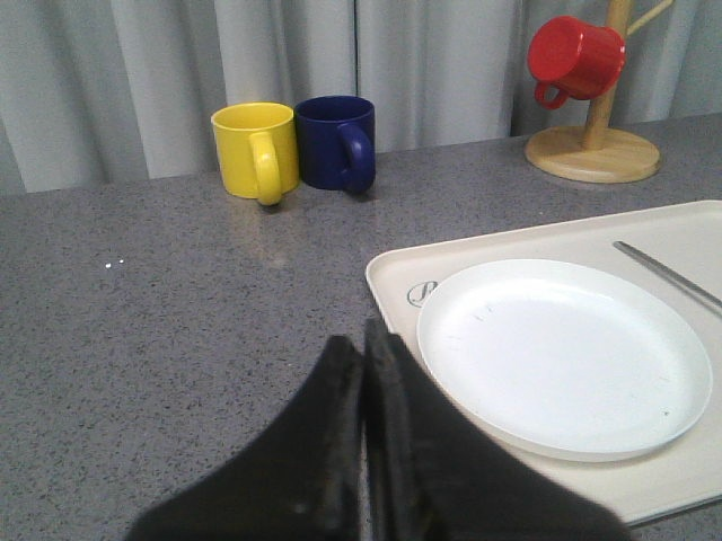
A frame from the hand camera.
I need to know which is nearer the camera, the point at <223, 471> or the point at <53, 221>.

point at <223, 471>

What depth would a depth sensor at the camera report for the point at <606, 69> in mm? Just the number.

549

Q: distance between the point at <595, 156> and the point at <223, 471> in mm? Just the number.

654

Please estimate how far the point at <5, 404> lies from the point at <53, 221>. Use mm. Just the number.

261

